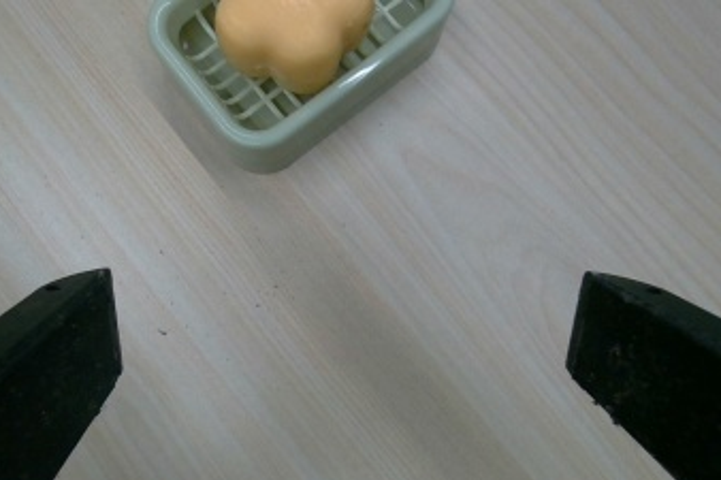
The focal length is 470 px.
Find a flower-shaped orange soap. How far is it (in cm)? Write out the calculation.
Pixel: (284, 37)
Opposite edges: (222, 46), (353, 46)
Size in pixels = 353 − 222 = 131 px
True size ≈ 5.1 cm
Depth = focal length × true size / size in pixels = 470 × 5.1 / 131 = 18.3 cm
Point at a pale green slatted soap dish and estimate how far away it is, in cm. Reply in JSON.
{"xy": [295, 118], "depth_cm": 19.0}
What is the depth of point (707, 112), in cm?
22.2
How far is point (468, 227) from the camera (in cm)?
21.8
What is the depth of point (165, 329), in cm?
21.4
